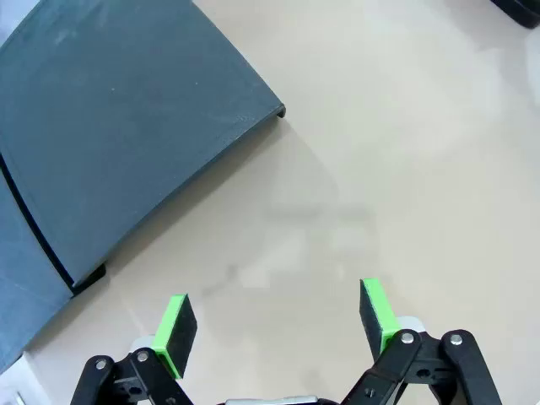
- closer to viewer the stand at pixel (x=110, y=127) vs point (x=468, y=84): the stand at pixel (x=110, y=127)
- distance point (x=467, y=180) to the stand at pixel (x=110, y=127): 292 millimeters
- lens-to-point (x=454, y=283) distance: 222 millimeters
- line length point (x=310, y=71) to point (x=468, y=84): 154 millimeters
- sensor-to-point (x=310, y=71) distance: 258 millimeters
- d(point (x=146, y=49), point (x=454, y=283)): 306 millimeters
